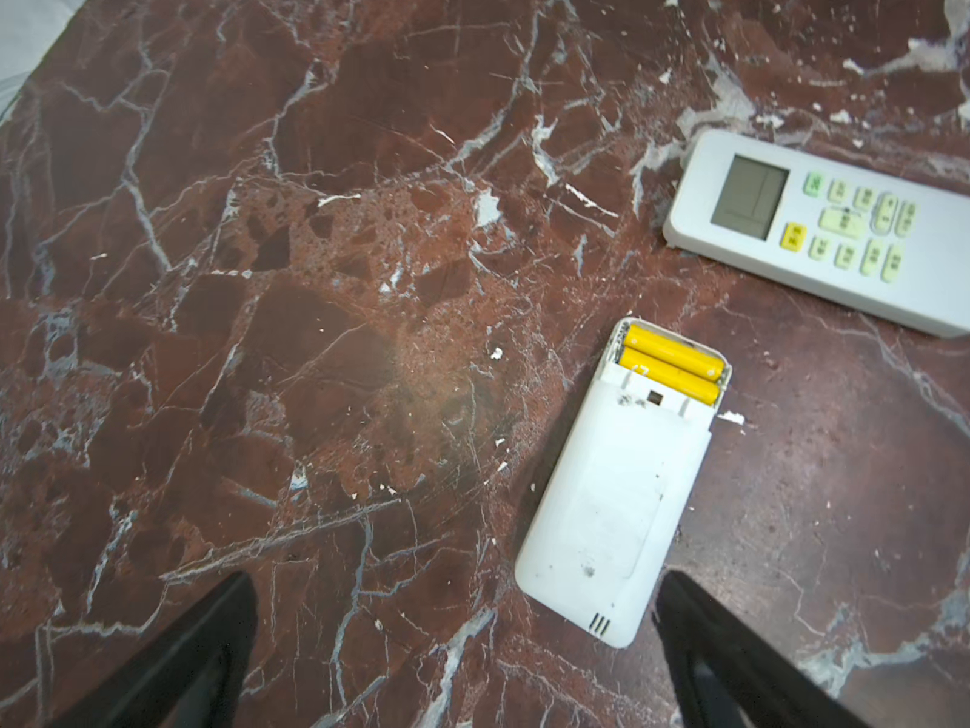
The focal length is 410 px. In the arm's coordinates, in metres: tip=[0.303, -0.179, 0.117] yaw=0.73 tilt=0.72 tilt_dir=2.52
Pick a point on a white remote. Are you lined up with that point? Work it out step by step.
White remote: at (898, 249)
Spot straight below the gripper: (495, 530)
Offset right in the image ≈ 0.179 m
Offset up in the image ≈ 0.111 m
Image right, in the arm's axes = (cos(yaw), sin(yaw)) = (cos(0.73), sin(0.73)) = (0.745, 0.667)
Image up, in the arm's axes = (-sin(yaw), cos(yaw)) = (-0.667, 0.745)
Move = offset right · image right + offset up · image up = 0.179 · (0.745, 0.667) + 0.111 · (-0.667, 0.745) = (0.059, 0.202) m
Goal = tip + move = (0.303, -0.179) + (0.059, 0.202) = (0.362, 0.023) m
Distance to move = √(0.059² + 0.202²) = 0.210 m
Lined up (within 0.02 m)? 0.210 ≥ 0.02, so no
